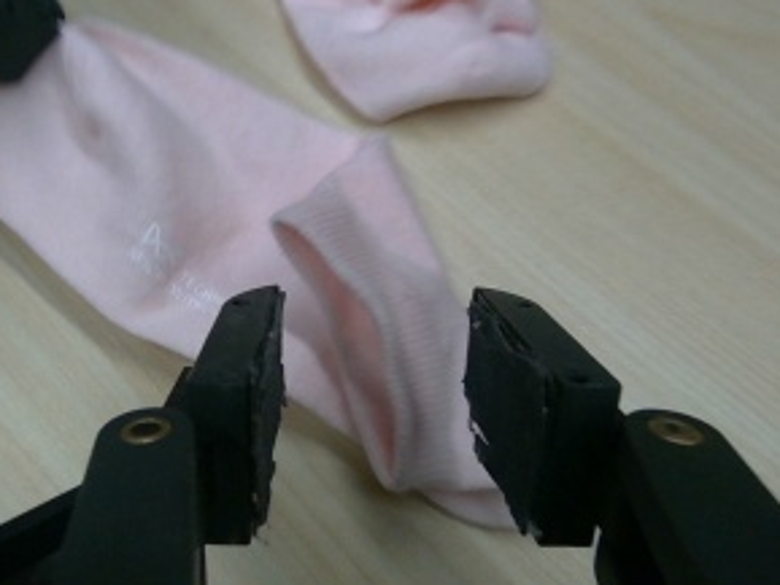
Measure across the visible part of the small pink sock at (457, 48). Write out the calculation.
Real span: about 7.1 cm
Opposite edges: (306, 48), (543, 48)
Span in the image = 543 - 306 = 237 px
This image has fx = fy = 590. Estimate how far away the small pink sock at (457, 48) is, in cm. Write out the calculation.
Distance from the camera = focal length * real span / span in the image = 590 * 7.1 / 237 = 17.7 cm
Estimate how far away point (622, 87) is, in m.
0.182
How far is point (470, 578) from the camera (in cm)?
13.0
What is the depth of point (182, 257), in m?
0.140
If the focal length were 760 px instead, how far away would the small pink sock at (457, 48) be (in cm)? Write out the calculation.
Distance from the camera = focal length * real span / span in the image = 760 * 7.1 / 237 = 22.8 cm
